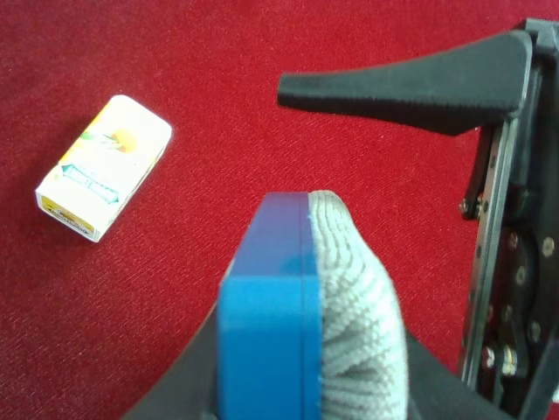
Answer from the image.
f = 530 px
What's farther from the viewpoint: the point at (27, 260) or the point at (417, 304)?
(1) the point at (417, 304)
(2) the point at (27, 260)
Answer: 1
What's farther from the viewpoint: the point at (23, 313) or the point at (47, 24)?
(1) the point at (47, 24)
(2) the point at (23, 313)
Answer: 1
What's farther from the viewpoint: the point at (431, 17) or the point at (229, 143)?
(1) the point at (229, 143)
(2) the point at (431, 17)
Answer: 2
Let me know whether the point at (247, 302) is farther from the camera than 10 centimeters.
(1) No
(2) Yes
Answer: 1
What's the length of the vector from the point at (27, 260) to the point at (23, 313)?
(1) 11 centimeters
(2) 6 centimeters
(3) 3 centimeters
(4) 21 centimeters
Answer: 3
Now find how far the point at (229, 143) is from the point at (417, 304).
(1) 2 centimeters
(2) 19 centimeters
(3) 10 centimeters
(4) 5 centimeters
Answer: 2
